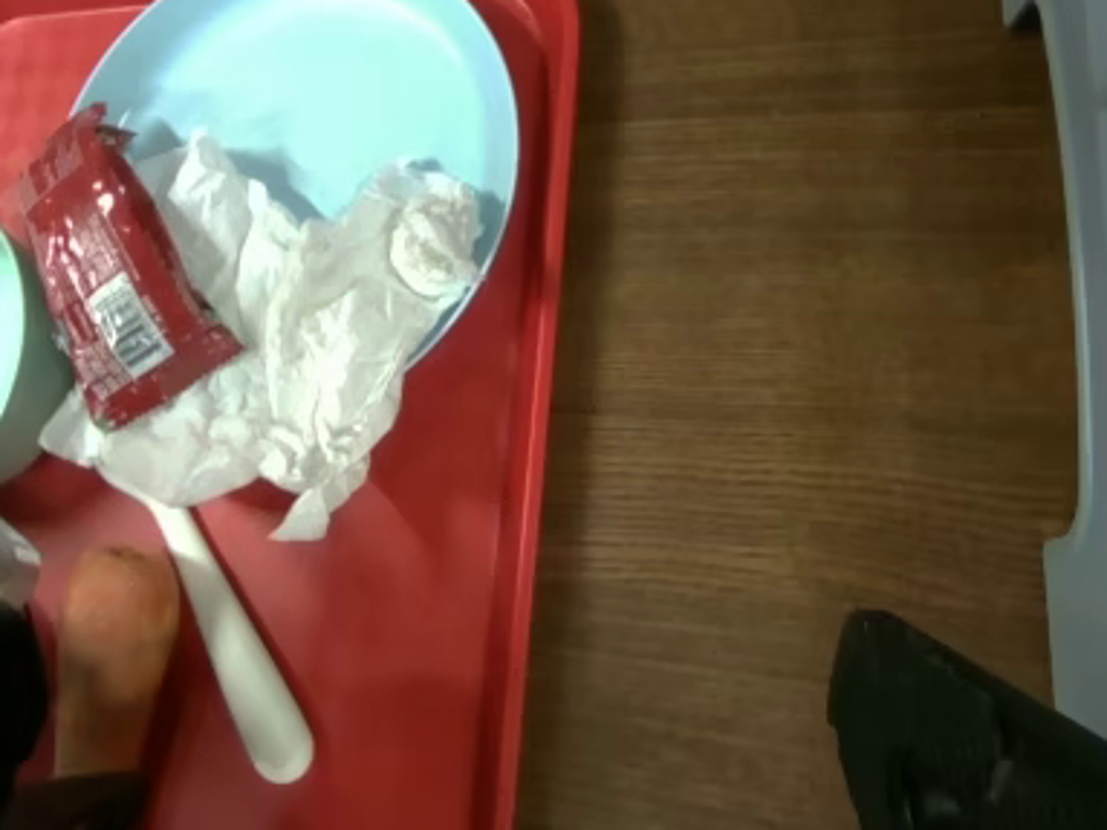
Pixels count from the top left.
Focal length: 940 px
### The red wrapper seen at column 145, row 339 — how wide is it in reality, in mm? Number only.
46

